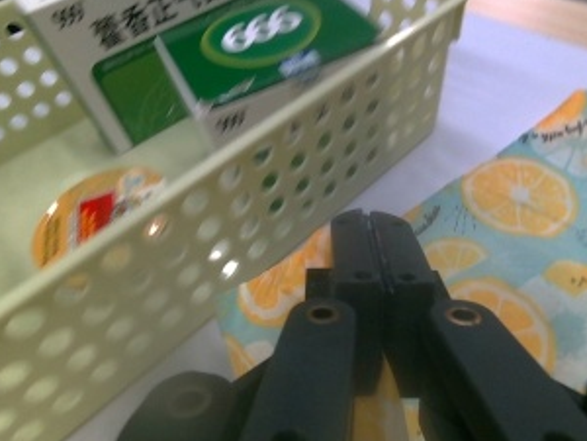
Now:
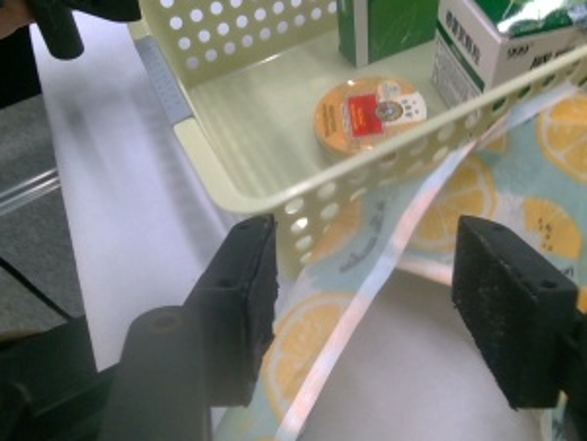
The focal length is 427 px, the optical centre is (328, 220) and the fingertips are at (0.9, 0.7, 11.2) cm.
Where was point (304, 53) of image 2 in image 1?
[59, 147]
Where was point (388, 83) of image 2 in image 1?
[132, 174]
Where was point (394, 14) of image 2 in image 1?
[143, 87]
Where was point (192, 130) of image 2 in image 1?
out of view
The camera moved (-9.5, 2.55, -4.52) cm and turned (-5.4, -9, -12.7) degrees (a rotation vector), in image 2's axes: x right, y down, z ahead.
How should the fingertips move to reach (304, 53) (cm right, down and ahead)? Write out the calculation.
Same point in image 1: (59, 147)
Lens distortion: small
Corrected for the turn = (59, 147) rotated by (5.4, 9, 12.7) degrees = (164, 65)
Shift in x = 164 - 304 = -140 px
Pixels from centre = 164 - 328 = -164 px
Depth = (focal length * move right - pixels from centre * move ahead) / shift = (427 * (-9.5) - (-164) * (-4.52)) / (-140) = (-4056.5 - 741.28) / (-140) = -4797.78 / (-140) = 34.3 cm
Right of the camera = (x - centre x) * depth / focal length = (304 - 328) * 34.3 / 427 = -1.9 cm
Down from the camera = (y - centre y) * depth / focal length = (53 - 220) * 34.3 / 427 = -13.4 cm
From the fingertips = (right, down, depth) - fingertips = (-1.9, -13.4, 34.3) - (0.9, 0.7, 11.2) = (-2.8, -14.1, 23.1) cm
Is that point where the fingertips would close? no
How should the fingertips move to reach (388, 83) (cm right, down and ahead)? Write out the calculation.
Same point in image 1: (132, 174)
Lens distortion: small
Corrected for the turn = (132, 174) rotated by (5.4, 9, 12.7) degrees = (223, 103)
Shift in x = 223 - 388 = -165 px
Pixels from centre = 223 - 328 = -105 px
Depth = (focal length * move right - pixels from centre * move ahead) / shift = (427 * (-9.5) - (-105) * (-4.52)) / (-165) = (-4056.5 - 474.6) / (-165) = -4531.1 / (-165) = 27.5 cm
Right of the camera = (x - centre x) * depth / focal length = (388 - 328) * 27.5 / 427 = 3.9 cm
Down from the camera = (y - centre y) * depth / focal length = (83 - 220) * 27.5 / 427 = -8.8 cm
From the fingertips = (right, down, depth) - fingertips = (3.9, -8.8, 27.5) - (0.9, 0.7, 11.2) = (3.0, -9.5, 16.3) cm
Is that point where the fingertips would close? no
